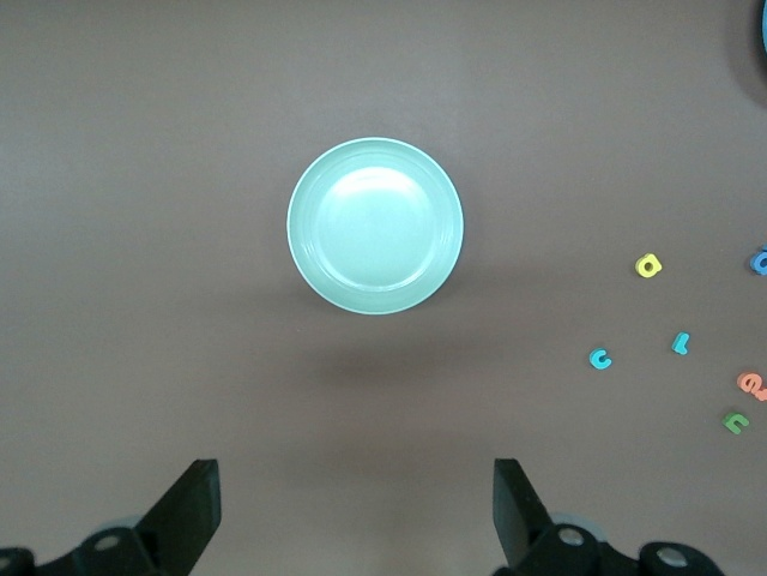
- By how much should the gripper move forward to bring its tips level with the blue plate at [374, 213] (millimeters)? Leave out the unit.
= 383
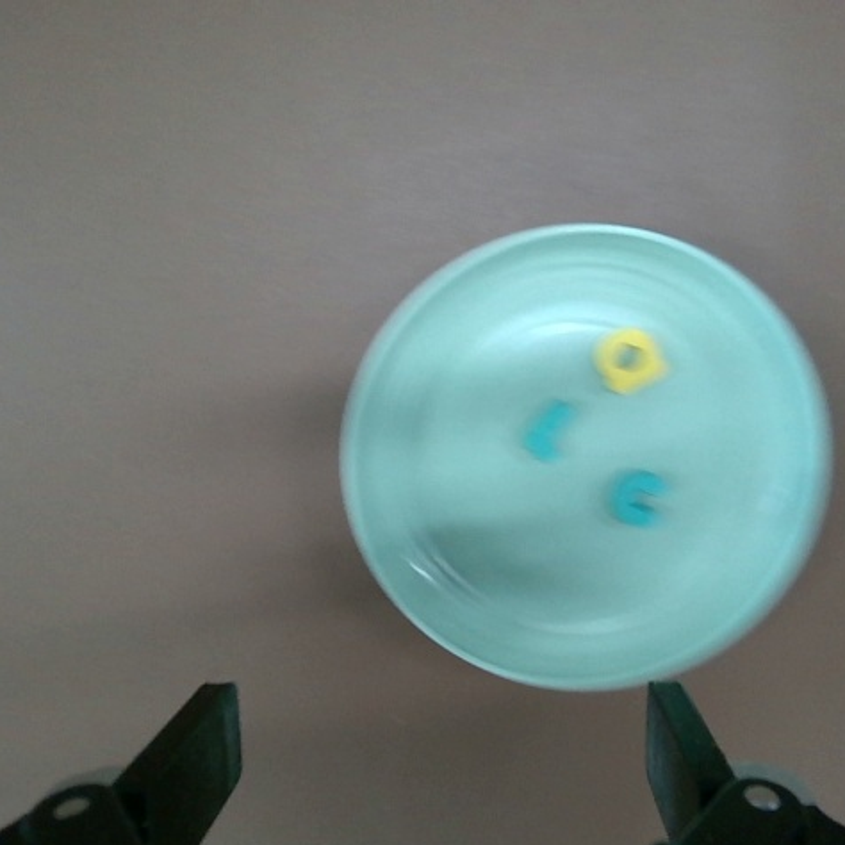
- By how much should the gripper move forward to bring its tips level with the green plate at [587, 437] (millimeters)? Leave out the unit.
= 141
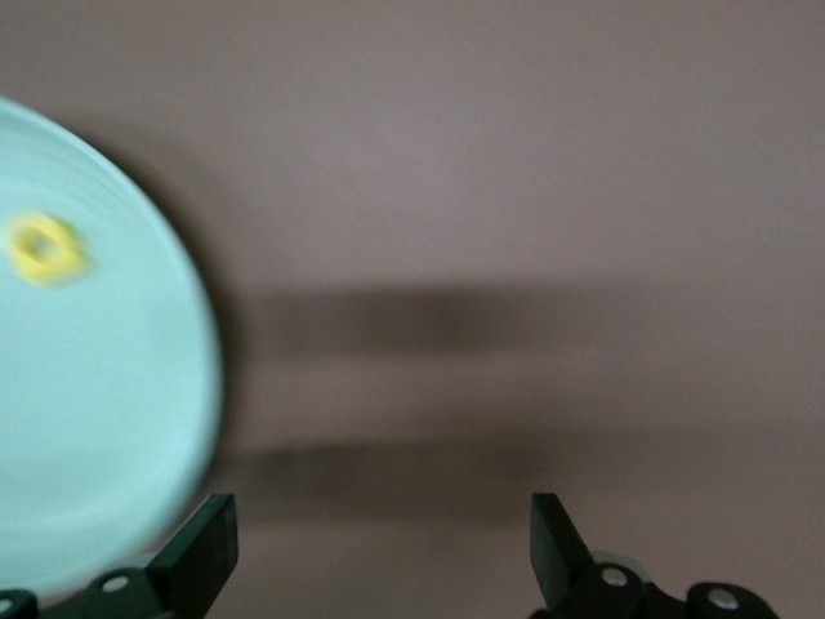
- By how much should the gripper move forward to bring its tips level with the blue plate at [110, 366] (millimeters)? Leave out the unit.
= 44
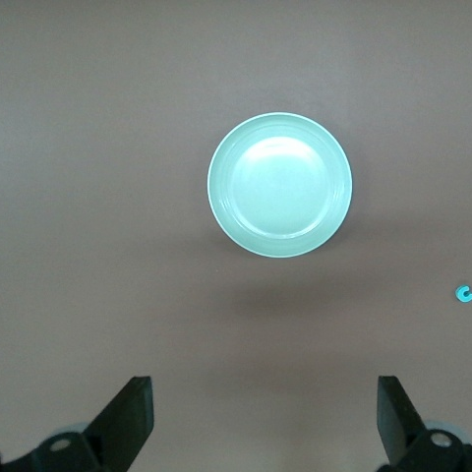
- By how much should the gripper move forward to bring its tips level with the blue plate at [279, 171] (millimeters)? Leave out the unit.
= 382
